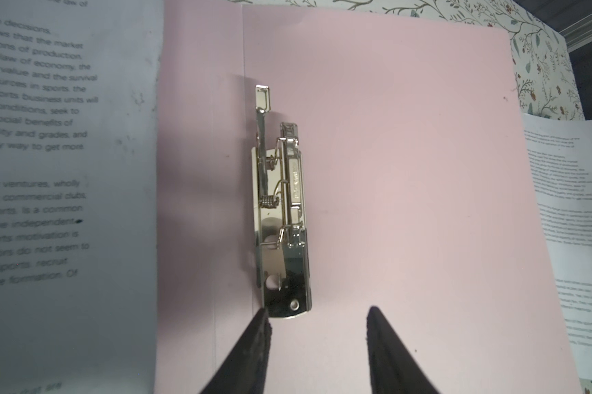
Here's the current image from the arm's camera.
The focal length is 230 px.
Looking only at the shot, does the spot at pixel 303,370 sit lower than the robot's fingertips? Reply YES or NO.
YES.
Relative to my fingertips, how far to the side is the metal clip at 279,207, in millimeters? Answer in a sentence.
The off-center distance of the metal clip at 279,207 from the gripper centerline is 21 millimeters left.
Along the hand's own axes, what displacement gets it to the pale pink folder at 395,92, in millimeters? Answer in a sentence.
Using the gripper's own axes, the move from the fingertips to the pale pink folder at 395,92 is 66 millimeters right, 70 millimeters up and 136 millimeters forward.
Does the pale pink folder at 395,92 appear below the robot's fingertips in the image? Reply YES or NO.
NO.
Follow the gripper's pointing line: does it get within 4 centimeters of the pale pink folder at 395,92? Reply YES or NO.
NO
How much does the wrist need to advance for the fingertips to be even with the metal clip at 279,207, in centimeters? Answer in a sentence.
The approach-axis offset between the TCP and the metal clip at 279,207 is 5.9 centimeters.
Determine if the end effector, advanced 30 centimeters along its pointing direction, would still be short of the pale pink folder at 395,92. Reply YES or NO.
NO
